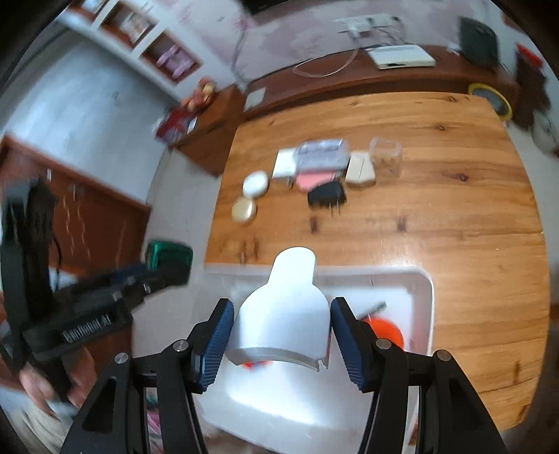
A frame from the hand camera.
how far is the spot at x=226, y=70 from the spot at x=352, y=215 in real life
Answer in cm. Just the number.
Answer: 134.9
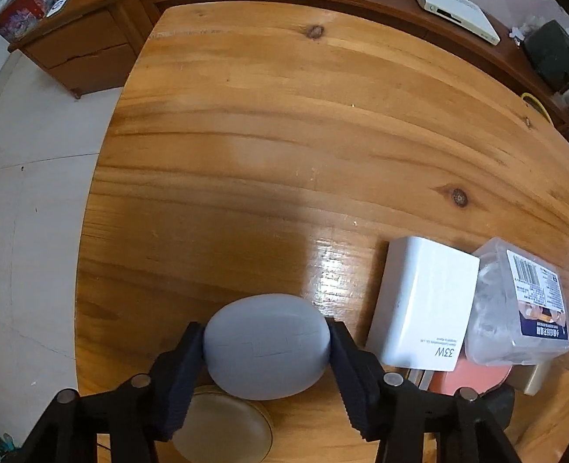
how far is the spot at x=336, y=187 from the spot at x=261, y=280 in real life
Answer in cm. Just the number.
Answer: 5.7
